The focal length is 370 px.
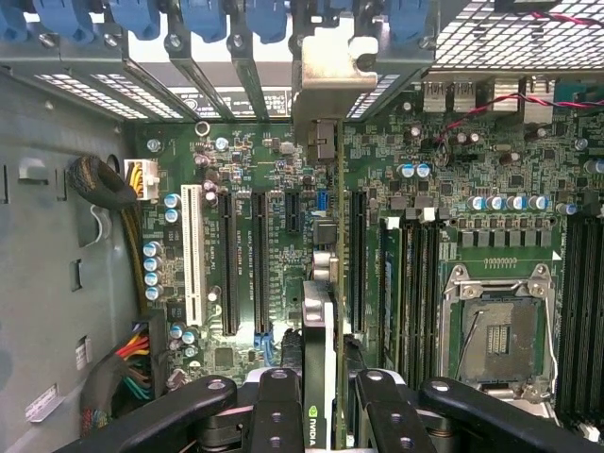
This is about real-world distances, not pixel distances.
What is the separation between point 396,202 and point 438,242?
3.7cm

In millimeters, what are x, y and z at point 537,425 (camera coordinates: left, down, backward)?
(-52, 43, -81)

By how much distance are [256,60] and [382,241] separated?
0.14 metres

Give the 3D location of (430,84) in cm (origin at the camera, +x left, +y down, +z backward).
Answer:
(-7.5, -8.4, -21.2)

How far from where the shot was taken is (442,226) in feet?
0.74

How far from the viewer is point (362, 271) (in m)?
0.24

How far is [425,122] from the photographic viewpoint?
0.754 feet

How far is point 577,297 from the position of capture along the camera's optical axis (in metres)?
0.25

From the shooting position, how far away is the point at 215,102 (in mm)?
185

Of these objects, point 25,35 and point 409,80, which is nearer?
point 25,35

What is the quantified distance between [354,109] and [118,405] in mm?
199

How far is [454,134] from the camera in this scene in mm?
231

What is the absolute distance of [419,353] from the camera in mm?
245

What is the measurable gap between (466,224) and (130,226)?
21.0 centimetres

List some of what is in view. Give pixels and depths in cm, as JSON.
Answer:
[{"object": "motherboard", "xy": [471, 170], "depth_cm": 23.6}]

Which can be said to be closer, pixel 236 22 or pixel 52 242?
pixel 236 22

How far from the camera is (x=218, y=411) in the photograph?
90 millimetres

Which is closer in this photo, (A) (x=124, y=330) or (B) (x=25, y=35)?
(B) (x=25, y=35)
